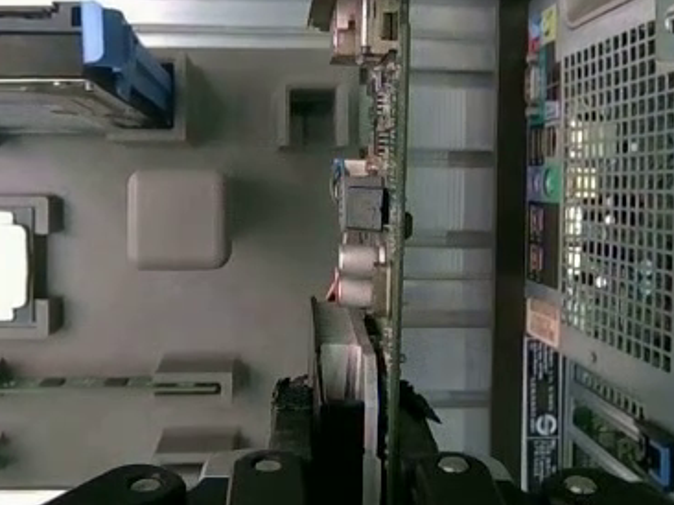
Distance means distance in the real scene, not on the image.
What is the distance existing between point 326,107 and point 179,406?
15.9cm

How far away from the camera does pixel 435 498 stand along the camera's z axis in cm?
10.1

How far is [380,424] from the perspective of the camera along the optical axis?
5.19 inches

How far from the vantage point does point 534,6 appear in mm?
328

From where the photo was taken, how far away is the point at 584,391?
314 millimetres

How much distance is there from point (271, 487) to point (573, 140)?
0.231 metres

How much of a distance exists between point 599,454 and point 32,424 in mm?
257

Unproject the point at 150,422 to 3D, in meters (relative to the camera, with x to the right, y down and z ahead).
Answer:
(-0.090, 0.081, 0.353)

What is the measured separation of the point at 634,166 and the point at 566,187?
0.056 meters

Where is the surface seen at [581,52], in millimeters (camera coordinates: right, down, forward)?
(97, -80, 286)

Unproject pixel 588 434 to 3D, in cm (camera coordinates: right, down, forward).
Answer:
(10.8, 7.8, 32.3)

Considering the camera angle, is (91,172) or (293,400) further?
(91,172)

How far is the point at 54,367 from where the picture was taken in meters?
0.347

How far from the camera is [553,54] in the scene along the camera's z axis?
31.1 cm

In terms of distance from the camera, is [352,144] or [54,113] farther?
[352,144]

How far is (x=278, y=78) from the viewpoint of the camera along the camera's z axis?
0.343m

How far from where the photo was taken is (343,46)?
0.145 meters

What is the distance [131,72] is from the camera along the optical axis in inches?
8.73

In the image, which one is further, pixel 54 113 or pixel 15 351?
pixel 15 351

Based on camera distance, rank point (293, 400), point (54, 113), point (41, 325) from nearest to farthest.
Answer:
point (293, 400), point (54, 113), point (41, 325)

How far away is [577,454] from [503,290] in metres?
0.081

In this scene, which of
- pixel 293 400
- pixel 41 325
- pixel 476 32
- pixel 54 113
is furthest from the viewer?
pixel 476 32

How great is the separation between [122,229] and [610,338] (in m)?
0.220
